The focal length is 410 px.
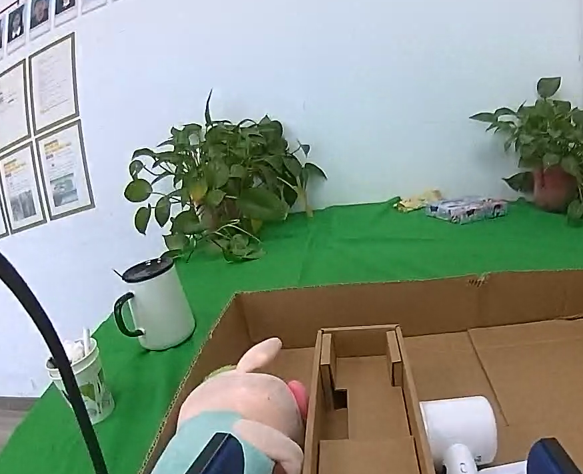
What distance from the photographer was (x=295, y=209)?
1.27 meters

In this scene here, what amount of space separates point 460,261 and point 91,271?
1347mm

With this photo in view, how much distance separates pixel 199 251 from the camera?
1043mm

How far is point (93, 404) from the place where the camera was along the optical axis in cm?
40.9

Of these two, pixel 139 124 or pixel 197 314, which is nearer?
pixel 197 314

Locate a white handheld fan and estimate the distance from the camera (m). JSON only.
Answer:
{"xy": [465, 464], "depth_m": 0.243}

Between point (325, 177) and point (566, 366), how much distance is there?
98.9 cm

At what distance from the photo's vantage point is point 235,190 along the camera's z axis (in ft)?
3.36

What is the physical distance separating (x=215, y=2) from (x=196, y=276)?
89.8cm

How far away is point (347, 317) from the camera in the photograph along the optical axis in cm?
47.7

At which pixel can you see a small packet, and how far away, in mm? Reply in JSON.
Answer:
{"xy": [465, 209], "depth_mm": 967}

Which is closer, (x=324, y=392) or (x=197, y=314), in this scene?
(x=324, y=392)

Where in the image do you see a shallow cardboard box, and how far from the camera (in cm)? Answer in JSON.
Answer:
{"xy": [555, 291], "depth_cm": 43.6}

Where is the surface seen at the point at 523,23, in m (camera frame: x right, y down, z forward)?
(0.651, -0.716, 1.008)

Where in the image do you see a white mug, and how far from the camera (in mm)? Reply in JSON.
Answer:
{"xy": [158, 304], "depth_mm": 542}

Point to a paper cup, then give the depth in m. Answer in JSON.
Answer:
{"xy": [85, 374], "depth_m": 0.402}

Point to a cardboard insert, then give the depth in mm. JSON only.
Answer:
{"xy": [368, 464], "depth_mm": 246}

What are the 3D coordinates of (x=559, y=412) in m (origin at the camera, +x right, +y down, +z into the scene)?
(0.250, 0.159, 0.298)

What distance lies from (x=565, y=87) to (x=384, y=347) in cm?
115.5

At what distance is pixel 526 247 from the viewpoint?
0.76 meters

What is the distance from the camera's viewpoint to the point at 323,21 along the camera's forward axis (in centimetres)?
113.5

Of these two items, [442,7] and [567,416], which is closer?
[567,416]

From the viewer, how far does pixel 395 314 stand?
0.47 metres
